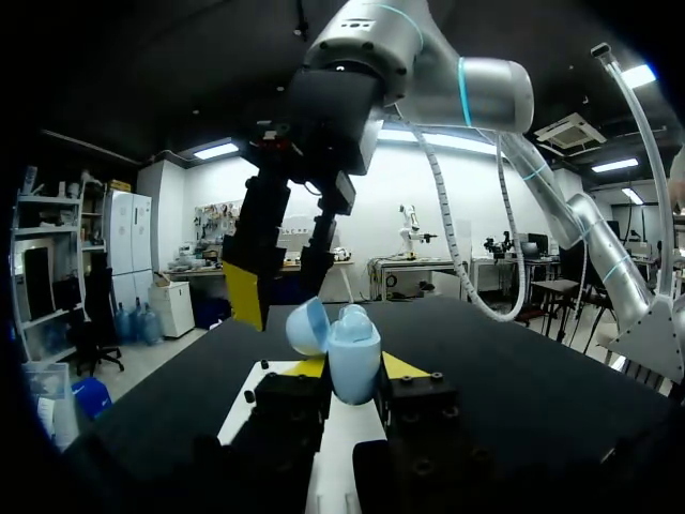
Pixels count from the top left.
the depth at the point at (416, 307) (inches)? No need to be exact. It's roughly 24 in from the lens.
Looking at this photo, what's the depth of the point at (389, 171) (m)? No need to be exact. It's roughly 3.05 m from the lens.
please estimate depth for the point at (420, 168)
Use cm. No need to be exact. 307 cm.
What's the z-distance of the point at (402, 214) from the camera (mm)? 3076 mm from the camera.
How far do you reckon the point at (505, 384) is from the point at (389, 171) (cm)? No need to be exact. That's roughly 325 cm.
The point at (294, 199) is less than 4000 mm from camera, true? yep
